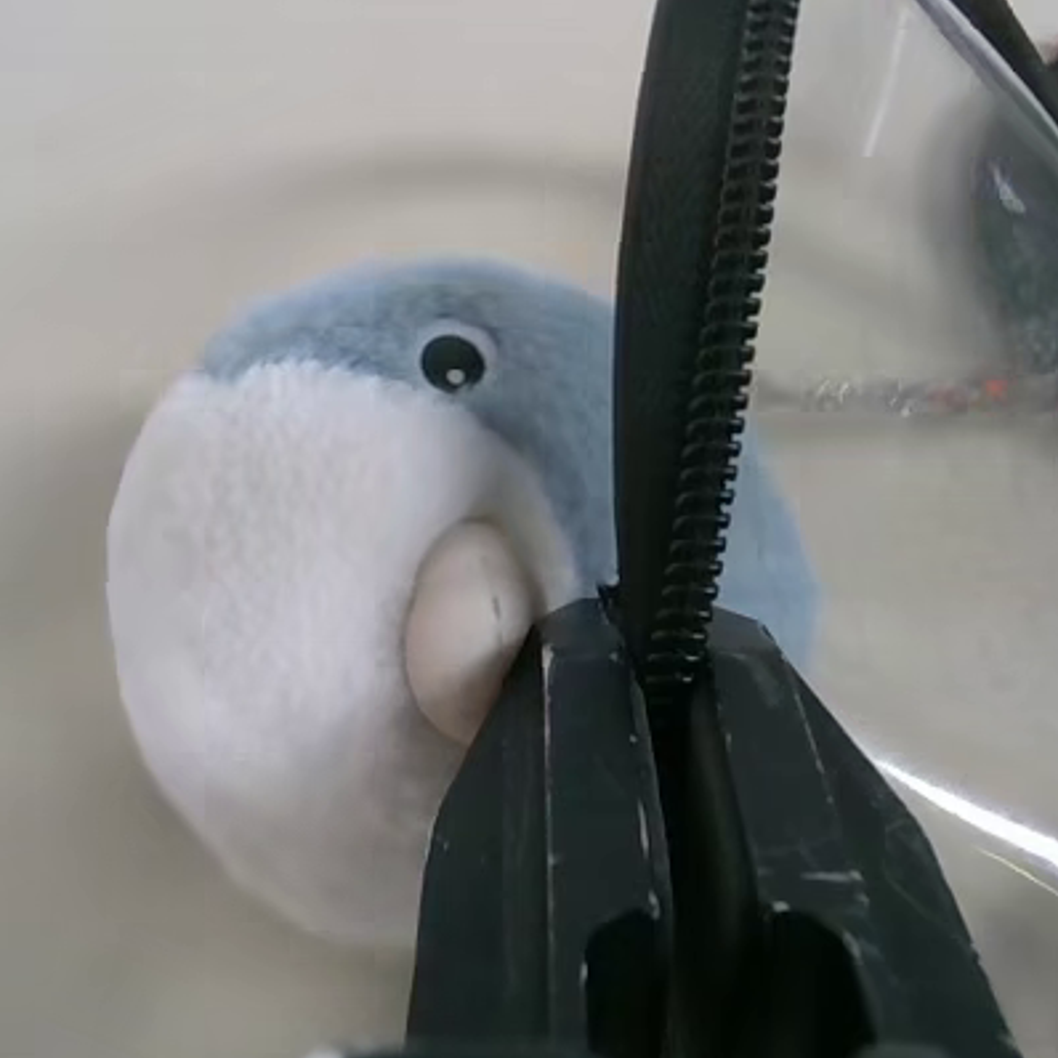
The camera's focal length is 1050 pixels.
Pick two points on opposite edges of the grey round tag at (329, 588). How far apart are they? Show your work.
True size ~ 6.4 cm
Endpoints: (196, 834), (504, 266)
Size in the image = sqrt((504 - 196)**2 + (834 - 266)**2) = 646 px
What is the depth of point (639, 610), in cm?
8.0
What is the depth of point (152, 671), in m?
0.093
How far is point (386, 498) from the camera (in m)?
0.096
